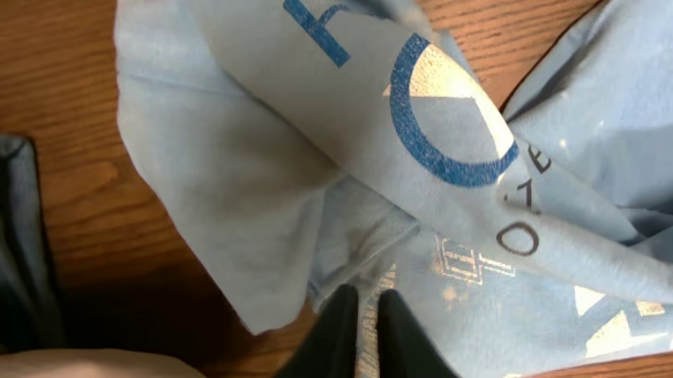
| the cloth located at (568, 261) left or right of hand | right |
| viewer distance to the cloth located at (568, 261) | 13.5 centimetres |
